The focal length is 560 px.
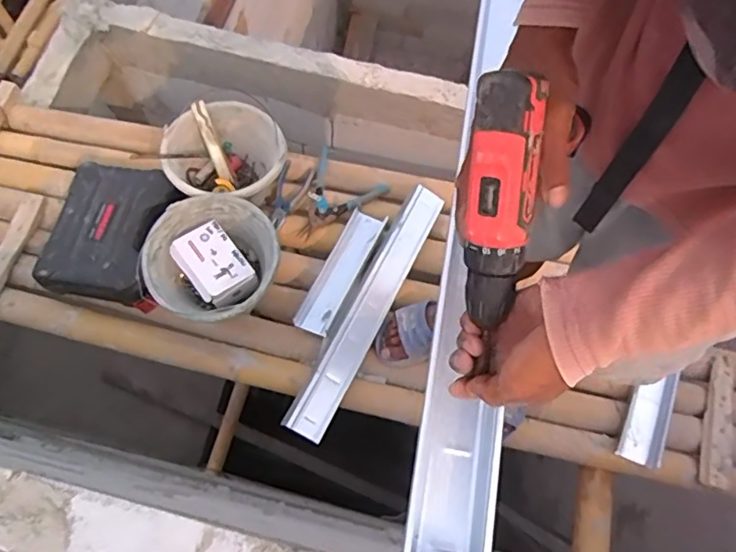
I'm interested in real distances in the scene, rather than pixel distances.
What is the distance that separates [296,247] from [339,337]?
243mm

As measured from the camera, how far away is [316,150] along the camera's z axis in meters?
1.78

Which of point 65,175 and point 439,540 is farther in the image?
point 65,175

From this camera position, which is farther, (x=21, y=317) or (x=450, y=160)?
(x=450, y=160)

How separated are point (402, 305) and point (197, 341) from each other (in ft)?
1.41

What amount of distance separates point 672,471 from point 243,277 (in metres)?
0.92

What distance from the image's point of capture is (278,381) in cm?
114.9

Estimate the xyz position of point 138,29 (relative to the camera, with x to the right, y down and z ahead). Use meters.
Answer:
(-0.621, -0.669, 1.510)

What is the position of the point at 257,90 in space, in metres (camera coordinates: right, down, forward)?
(-0.320, -0.538, 1.623)

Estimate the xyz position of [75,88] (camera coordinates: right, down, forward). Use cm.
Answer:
(-79.4, -50.9, 150.9)

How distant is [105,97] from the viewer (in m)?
1.64

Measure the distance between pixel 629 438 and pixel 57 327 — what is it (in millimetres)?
1172

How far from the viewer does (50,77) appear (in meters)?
1.43

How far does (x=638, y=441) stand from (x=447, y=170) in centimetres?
92.4

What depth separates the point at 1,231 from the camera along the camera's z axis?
1224 mm

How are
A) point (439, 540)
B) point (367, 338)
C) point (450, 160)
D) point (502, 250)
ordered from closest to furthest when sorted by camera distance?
point (502, 250)
point (439, 540)
point (367, 338)
point (450, 160)

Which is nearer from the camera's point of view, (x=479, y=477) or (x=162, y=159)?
(x=479, y=477)

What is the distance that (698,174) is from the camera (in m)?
0.45

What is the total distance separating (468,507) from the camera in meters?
0.53

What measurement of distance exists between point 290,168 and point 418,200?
308mm

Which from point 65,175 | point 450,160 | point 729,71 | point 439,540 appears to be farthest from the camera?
point 450,160

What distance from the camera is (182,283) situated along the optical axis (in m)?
1.15

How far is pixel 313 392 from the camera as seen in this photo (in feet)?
3.52
